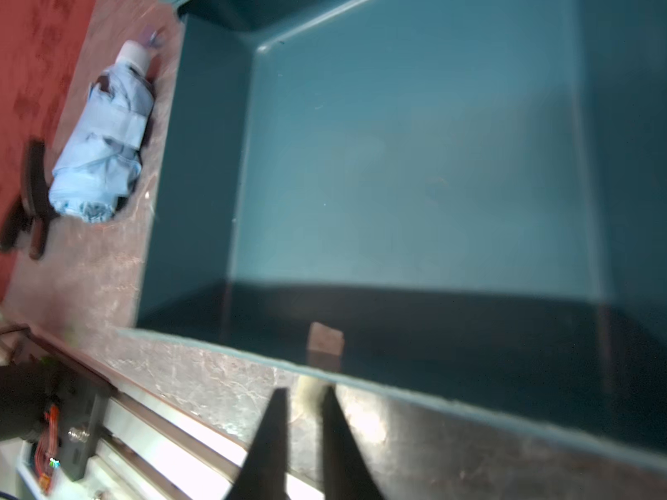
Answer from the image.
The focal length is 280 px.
Q: lateral offset of the drawer at x=402, y=173 from the end effector's fingertips. (in millimeters) -> 50 mm to the right
State the up/down offset of the drawer at x=402, y=173 from the gripper's pointing line in the end effector's frame. (in millimeters) -> 55 mm up
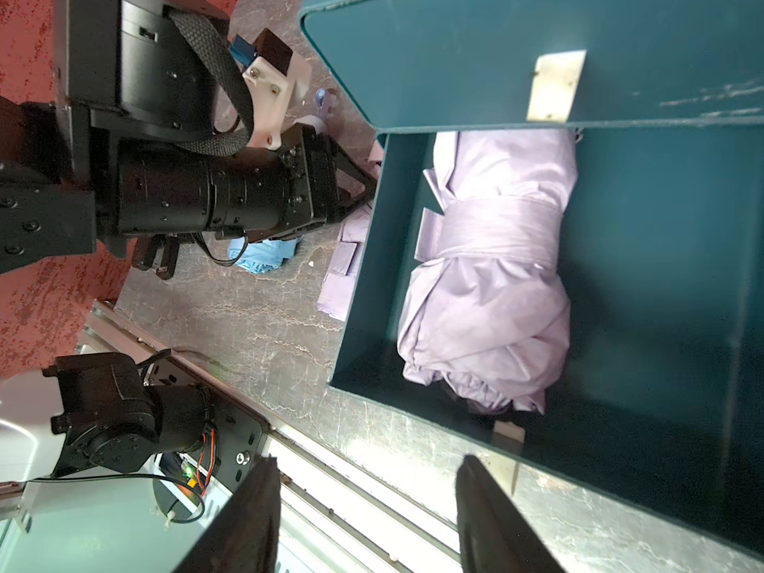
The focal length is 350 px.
Q: lateral offset of the open drawer at x=654, y=273 from the end effector's fingertips. (in millimeters) -> 150 mm to the right
State the up/down offset of the open drawer at x=654, y=273 from the gripper's pointing line in the end effector's frame. (in millimeters) -> 8 mm up
